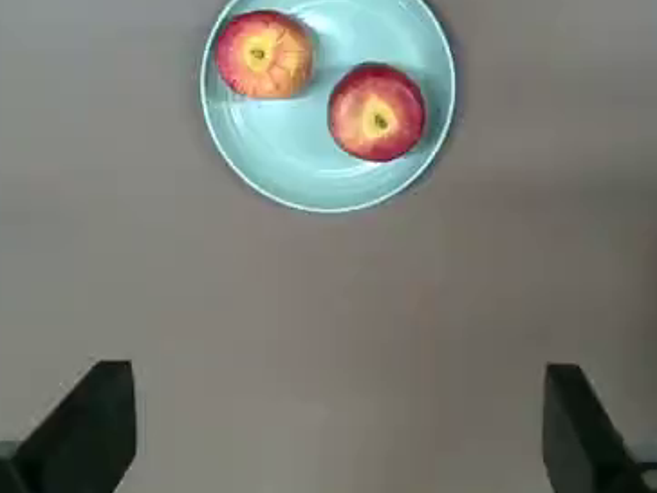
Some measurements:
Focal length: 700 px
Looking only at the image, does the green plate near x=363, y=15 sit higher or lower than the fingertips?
In the image, the green plate near x=363, y=15 appears higher than the fingertips.

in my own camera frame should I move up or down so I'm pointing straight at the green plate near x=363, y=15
Per the wrist feed, pointing the jaws at the green plate needs a move up.

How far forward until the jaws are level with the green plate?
Counting only the direction the gripper points, the green plate is ahead of the jaw tips by 42 centimeters.

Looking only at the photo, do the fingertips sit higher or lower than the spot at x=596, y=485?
In the photo, the fingertips appear higher than the spot at x=596, y=485.

